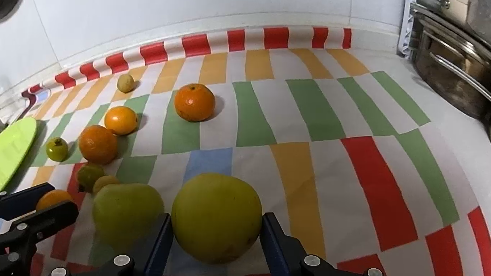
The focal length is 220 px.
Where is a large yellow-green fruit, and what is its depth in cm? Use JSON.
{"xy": [216, 214], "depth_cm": 10.2}
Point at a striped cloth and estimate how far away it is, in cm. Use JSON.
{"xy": [357, 174], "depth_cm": 15.9}
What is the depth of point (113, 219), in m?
0.118
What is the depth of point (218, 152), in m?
0.198
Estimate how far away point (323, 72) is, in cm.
27.0
